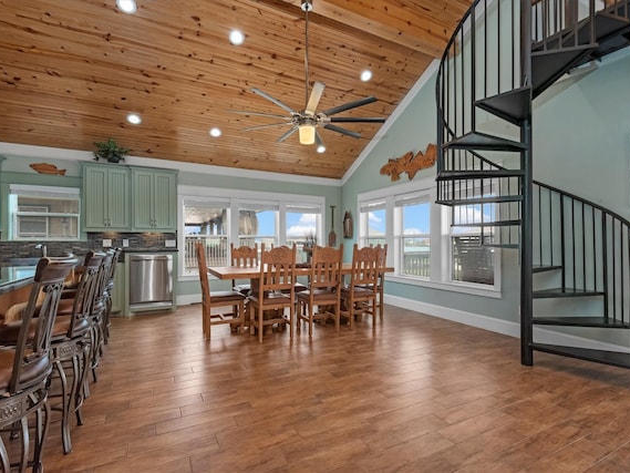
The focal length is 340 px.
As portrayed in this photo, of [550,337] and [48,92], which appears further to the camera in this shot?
[48,92]

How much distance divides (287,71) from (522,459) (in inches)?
190

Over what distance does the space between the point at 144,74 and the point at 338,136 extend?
317 centimetres

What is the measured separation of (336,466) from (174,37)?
4561 millimetres

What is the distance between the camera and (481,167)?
4.08 m

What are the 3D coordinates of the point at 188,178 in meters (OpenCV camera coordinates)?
(-2.26, -1.03, 6.10)

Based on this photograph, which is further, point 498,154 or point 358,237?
point 358,237

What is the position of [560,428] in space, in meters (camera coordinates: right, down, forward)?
(1.47, 1.14, 1.96)

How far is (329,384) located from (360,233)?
4.50 meters

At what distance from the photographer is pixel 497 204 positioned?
13.4 feet

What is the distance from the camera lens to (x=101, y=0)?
138 inches

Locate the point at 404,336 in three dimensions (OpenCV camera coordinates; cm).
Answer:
(105, 116, 387)

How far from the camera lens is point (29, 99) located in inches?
176

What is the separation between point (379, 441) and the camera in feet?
6.08

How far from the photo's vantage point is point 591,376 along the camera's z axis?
2.70 metres

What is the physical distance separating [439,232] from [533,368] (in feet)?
7.83

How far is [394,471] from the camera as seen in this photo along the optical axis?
1618 mm

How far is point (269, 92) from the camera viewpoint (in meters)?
5.01

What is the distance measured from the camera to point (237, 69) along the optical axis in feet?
15.0

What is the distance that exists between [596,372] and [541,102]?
276cm

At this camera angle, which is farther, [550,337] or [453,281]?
[453,281]

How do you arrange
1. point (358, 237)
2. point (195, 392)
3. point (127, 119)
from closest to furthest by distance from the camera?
1. point (195, 392)
2. point (127, 119)
3. point (358, 237)

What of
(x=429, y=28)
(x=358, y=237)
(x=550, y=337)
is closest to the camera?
(x=550, y=337)
